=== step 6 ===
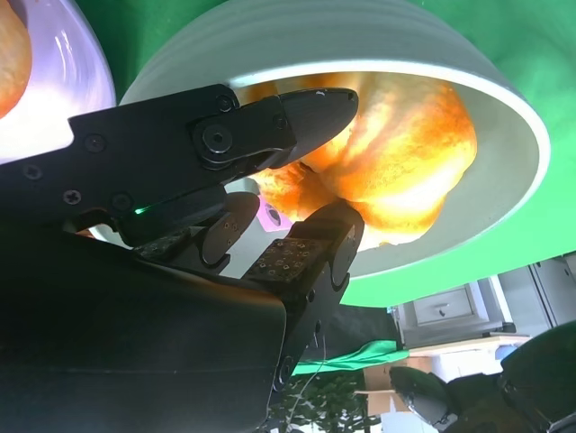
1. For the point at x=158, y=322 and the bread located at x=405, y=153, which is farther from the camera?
the bread located at x=405, y=153
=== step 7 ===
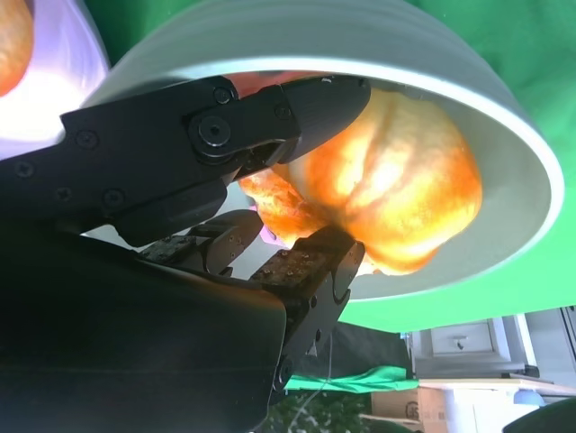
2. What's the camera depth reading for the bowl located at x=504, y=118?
3.5 inches
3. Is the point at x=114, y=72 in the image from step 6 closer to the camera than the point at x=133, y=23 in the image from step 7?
no
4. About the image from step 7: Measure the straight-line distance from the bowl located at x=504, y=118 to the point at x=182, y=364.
3.7 inches
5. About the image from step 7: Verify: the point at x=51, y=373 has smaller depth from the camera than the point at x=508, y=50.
yes
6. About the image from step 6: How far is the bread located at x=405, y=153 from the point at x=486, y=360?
94.2 inches
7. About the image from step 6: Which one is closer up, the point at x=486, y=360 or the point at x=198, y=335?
the point at x=198, y=335
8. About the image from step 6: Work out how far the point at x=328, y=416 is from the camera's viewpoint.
133.8 inches
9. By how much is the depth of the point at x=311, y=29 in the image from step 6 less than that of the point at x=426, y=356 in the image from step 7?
71.0 inches
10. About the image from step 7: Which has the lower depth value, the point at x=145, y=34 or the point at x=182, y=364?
the point at x=182, y=364
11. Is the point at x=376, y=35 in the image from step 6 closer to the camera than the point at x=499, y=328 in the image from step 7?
yes
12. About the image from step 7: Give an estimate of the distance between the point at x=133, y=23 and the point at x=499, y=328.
84.0 inches
